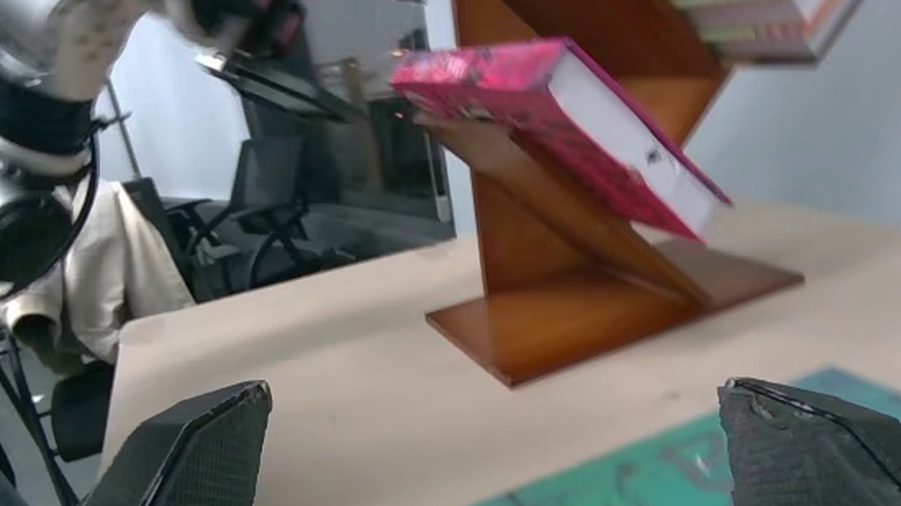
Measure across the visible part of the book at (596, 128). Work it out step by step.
True size ≈ 19.4 cm
Endpoints: (449, 51), (726, 196)
Size in the image = √((726 − 449)² + (196 − 51)²) = 313 px
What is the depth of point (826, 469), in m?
0.072
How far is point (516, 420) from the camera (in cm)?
41.5
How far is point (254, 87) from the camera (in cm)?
40.2
